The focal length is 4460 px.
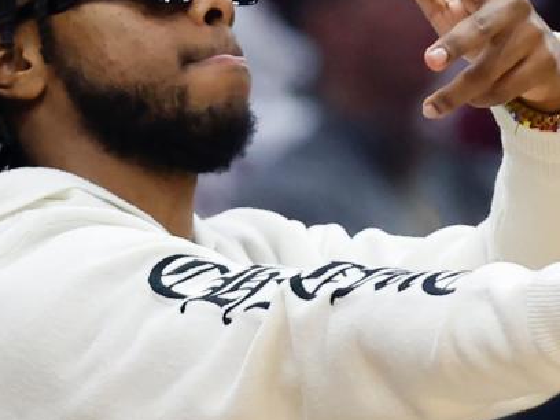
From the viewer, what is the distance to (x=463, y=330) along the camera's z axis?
13.6 ft

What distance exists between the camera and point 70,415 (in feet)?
15.1

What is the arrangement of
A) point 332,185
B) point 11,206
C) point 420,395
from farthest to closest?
point 332,185 → point 11,206 → point 420,395

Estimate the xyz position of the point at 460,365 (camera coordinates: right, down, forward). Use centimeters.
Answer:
(17, 14, 413)

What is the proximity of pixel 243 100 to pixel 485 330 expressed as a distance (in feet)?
3.98

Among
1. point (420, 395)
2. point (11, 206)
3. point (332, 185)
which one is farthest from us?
point (332, 185)

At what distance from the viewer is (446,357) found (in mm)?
4135

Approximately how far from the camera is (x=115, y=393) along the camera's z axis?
4517 mm

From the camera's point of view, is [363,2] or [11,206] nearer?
[11,206]

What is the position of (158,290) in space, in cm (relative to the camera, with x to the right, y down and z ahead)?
(-12, 8, 455)

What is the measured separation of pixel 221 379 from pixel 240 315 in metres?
0.07

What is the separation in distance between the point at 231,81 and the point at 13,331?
695 millimetres

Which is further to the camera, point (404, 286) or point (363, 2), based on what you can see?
point (363, 2)

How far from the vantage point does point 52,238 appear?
15.9ft

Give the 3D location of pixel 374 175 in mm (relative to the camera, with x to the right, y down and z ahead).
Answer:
(219, -82, 10397)

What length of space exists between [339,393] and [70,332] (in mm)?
429

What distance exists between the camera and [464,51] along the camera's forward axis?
465cm

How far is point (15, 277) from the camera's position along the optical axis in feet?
15.5

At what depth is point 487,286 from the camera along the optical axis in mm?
4209

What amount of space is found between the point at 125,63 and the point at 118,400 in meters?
0.82

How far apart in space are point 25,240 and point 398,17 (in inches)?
232

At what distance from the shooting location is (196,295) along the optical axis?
177 inches

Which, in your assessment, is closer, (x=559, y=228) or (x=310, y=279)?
(x=310, y=279)
